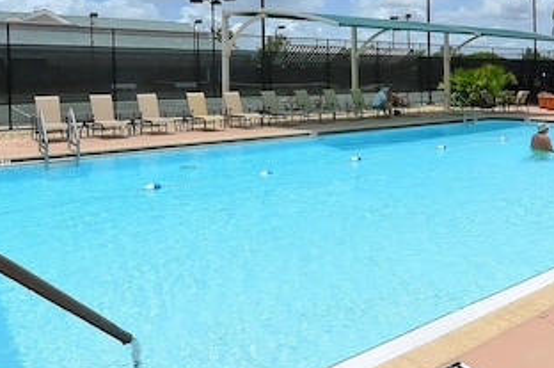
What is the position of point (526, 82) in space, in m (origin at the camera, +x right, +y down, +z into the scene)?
(10.46, -4.21, 23.05)

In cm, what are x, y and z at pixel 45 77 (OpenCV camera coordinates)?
(-609, -293, 1650)

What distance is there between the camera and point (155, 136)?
13.9 m

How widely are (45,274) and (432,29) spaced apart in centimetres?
1348

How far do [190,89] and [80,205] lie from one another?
1089cm

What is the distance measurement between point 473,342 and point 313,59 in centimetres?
1773

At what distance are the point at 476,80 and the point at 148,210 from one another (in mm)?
14869

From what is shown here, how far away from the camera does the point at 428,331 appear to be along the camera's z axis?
3.36 m

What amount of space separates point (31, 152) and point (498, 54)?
65.1ft

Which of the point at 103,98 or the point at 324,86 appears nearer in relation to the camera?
the point at 103,98

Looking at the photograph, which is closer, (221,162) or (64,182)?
(64,182)

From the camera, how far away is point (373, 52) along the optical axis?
70.0 ft

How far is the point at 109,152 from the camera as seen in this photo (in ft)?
37.7

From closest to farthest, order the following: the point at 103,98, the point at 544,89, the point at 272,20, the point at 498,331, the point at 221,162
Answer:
1. the point at 498,331
2. the point at 221,162
3. the point at 103,98
4. the point at 272,20
5. the point at 544,89

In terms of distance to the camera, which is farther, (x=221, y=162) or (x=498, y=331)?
(x=221, y=162)

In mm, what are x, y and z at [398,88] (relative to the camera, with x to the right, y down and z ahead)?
(4794, -3776, 22319)

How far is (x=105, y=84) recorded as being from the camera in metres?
17.2

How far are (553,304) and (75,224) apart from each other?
5.59 metres

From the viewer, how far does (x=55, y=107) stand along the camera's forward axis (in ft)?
42.4

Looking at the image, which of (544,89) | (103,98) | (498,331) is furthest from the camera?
(544,89)

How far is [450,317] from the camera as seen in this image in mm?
3565

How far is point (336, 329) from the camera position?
171 inches

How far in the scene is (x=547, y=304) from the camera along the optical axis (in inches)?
138
